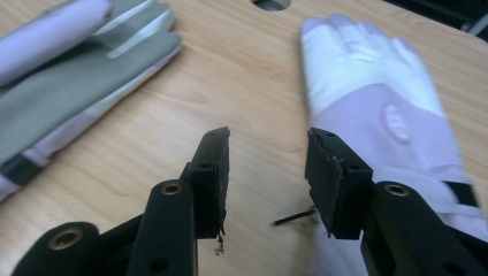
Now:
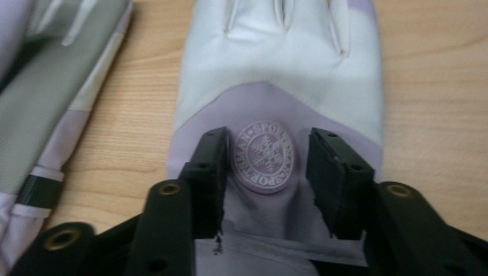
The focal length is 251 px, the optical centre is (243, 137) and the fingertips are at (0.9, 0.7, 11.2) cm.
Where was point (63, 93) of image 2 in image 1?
[86, 97]
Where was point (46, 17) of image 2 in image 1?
[107, 25]
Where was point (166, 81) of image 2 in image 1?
[172, 123]
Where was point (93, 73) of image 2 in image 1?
[120, 89]
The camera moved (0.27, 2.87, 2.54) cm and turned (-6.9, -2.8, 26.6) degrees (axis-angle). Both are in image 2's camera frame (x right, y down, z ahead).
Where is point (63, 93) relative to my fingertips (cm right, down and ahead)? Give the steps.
Match in image 1: (86, 97)
Lens distortion: small
Corrected for the turn = (86, 97) rotated by (6.9, 2.8, -26.6) degrees = (93, 139)
Disparity in y = 139 - 93 = 46 px
Pixels from centre = 139 - 137 = 2 px
Depth = (focal length · move down - pixels from centre · move ahead) / disparity = (251 · 2.87 - 2 · 2.54) / 46 = (720.37 - 5.08) / 46 = 715.29 / 46 = 15.5 cm
Right of the camera = (x - centre x) · depth / focal length = (63 - 243) · 15.5 / 251 = -11.1 cm
Down from the camera = (y - centre y) · depth / focal length = (93 - 137) · 15.5 / 251 = -2.7 cm
Offset = (right, down, depth) - fingertips = (-11.1, -2.7, 15.5) - (0.9, 0.7, 11.2) = (-12.0, -3.4, 4.3) cm
Between the fingers? no
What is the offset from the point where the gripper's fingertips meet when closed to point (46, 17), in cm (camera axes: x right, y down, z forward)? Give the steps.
Match in image 1: (107, 25)
Lens distortion: small
Corrected for the turn = (107, 25) rotated by (6.9, 2.8, -26.6) degrees = (74, 65)
Disparity in y = 65 - 17 = 48 px
Pixels from centre = 65 - 137 = -72 px
Depth = (focal length · move down - pixels from centre · move ahead) / disparity = (251 · 2.87 - (-72) · 2.54) / 48 = (720.37 - (-182.88)) / 48 = 903.25 / 48 = 18.8 cm
Right of the camera ≈ -14.9 cm
Down from the camera ≈ -9.1 cm
Offset = (right, down, depth) - fingertips = (-14.9, -9.1, 18.8) - (0.9, 0.7, 11.2) = (-15.8, -9.8, 7.6) cm
Between the fingers? no
